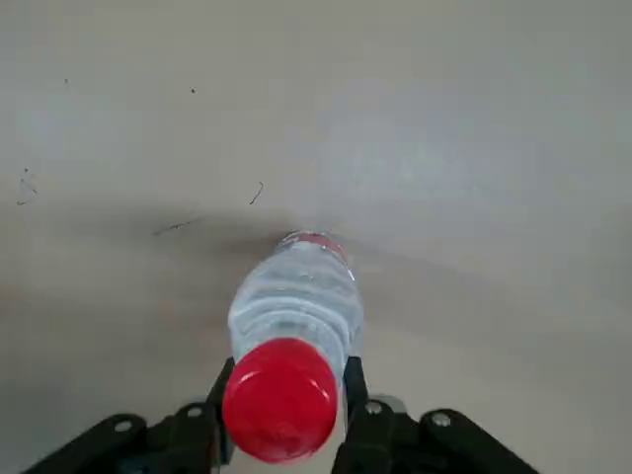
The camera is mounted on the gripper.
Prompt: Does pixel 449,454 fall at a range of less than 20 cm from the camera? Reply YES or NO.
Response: YES

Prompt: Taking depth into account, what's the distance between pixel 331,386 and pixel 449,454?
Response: around 3.9 cm

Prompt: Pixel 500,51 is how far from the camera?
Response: around 29.5 cm

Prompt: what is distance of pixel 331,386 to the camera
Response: around 11.8 cm

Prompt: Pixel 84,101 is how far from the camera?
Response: around 30.4 cm

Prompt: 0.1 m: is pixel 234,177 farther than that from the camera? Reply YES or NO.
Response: YES

